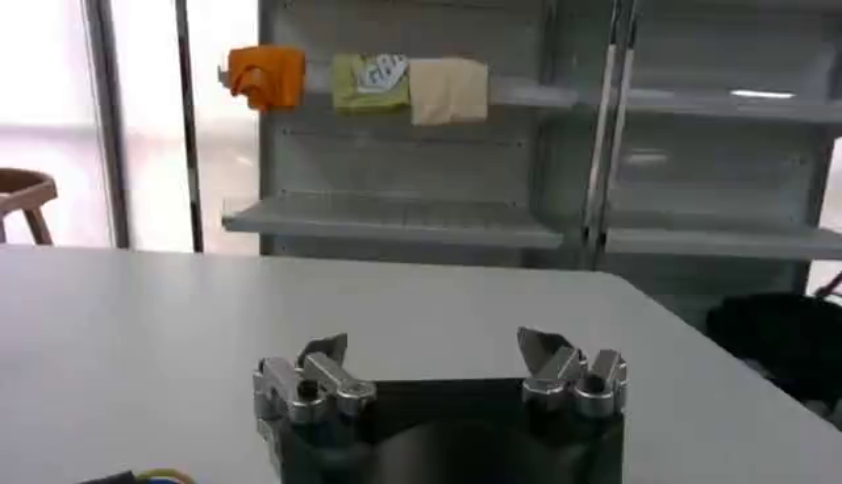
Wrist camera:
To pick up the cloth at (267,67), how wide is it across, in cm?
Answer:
18.7
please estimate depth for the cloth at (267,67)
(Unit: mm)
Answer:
1043
